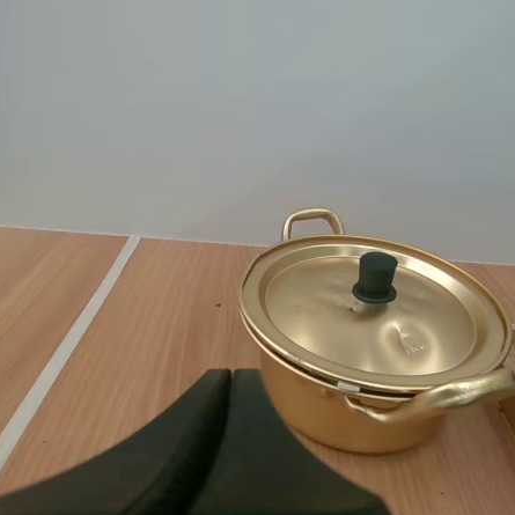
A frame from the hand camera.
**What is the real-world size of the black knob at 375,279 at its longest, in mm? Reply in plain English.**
Physically, the black knob at 375,279 is about 32 mm in length.

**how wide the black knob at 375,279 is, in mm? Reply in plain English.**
In reality, the black knob at 375,279 is 20 mm wide.

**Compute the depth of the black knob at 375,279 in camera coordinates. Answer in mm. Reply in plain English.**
From where the picture was taken, the black knob at 375,279 is about 273 mm away.

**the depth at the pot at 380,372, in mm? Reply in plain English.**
Along the camera's viewing axis, the pot at 380,372 is 233 mm out.

